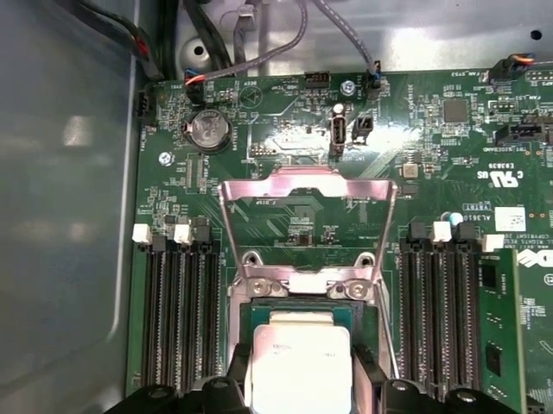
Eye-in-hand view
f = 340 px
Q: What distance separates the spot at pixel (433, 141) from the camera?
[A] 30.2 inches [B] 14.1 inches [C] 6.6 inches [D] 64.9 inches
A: [C] 6.6 inches
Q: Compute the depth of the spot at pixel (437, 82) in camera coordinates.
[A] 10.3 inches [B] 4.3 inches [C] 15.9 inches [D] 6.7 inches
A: [D] 6.7 inches
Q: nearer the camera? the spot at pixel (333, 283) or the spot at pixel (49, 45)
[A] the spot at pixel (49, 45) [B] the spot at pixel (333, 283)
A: [A] the spot at pixel (49, 45)
